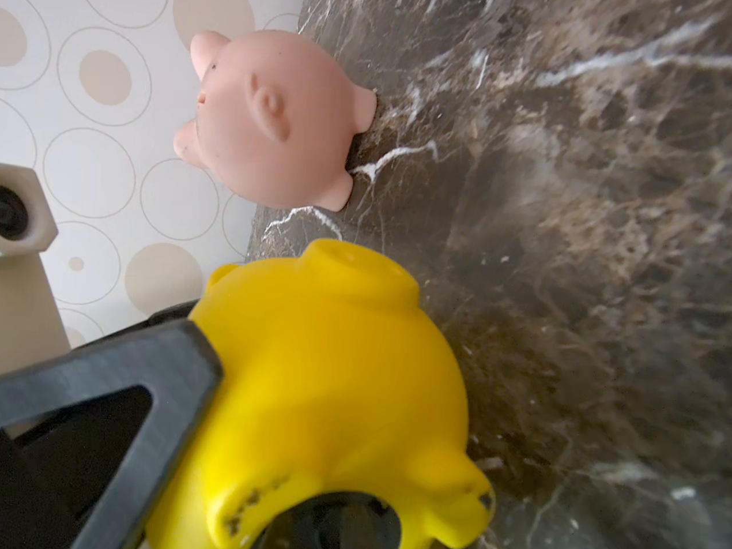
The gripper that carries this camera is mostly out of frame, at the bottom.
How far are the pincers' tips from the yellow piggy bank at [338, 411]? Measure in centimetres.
The yellow piggy bank at [338, 411] lies roughly 2.9 cm from the fingertips.
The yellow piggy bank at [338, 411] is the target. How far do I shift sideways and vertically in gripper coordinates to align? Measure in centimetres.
The in-plane displacement from the gripper axis to the yellow piggy bank at [338, 411] amounts to 0.4 cm right and 2.8 cm up.
